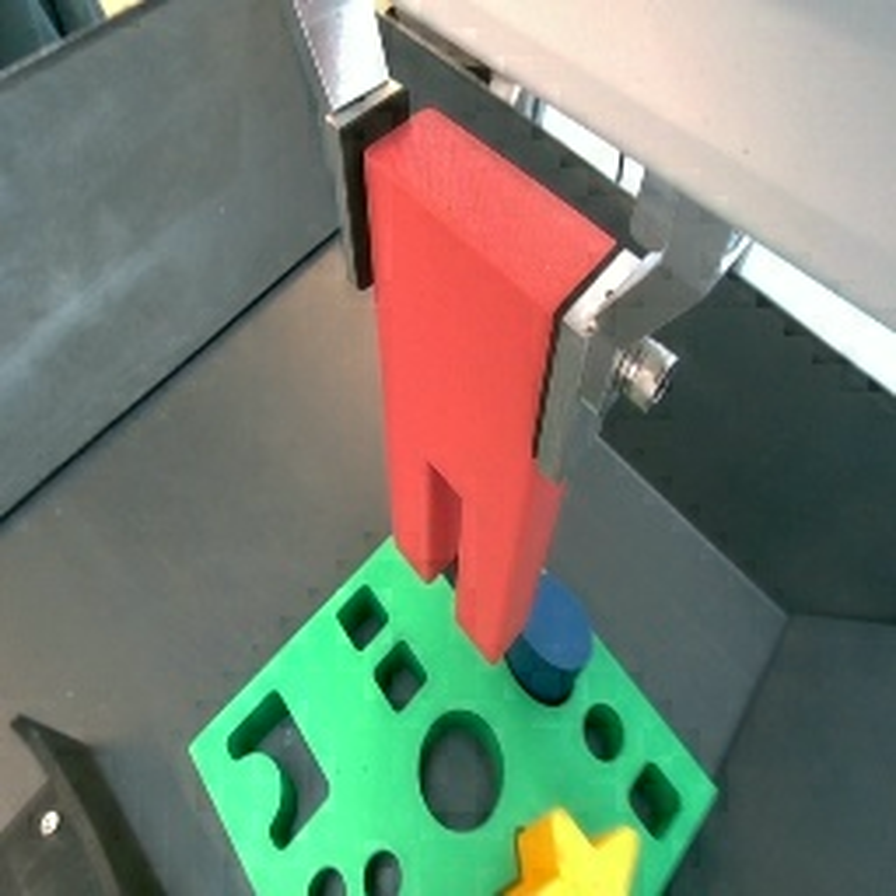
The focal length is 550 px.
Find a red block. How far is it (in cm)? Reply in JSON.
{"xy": [474, 264], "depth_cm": 11.7}
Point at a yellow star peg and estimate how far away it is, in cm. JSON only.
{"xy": [554, 855], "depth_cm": 22.9}
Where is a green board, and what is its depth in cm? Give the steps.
Location: (351, 677)
Edges: (215, 719), (659, 719)
Span in the image = 659 - 215 = 444 px
Actual span ≈ 27.9 cm
Depth = focal length · actual span / span in the image = 550 · 27.9 / 444 = 34.6 cm
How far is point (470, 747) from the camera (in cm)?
37.9
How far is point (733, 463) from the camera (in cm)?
40.9
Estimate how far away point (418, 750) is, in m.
0.334
